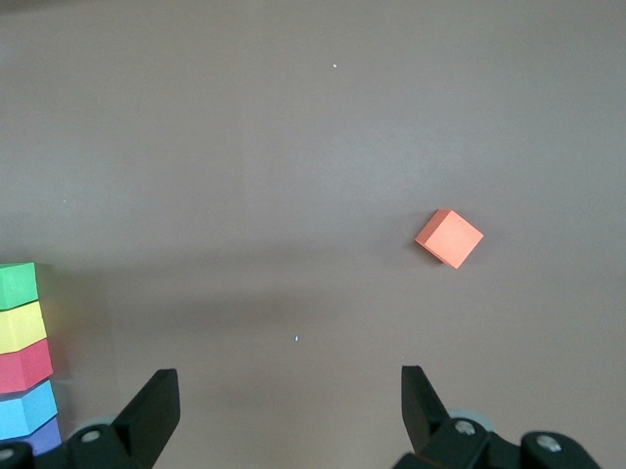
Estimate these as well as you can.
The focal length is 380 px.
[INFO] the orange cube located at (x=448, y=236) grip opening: 7.1 cm
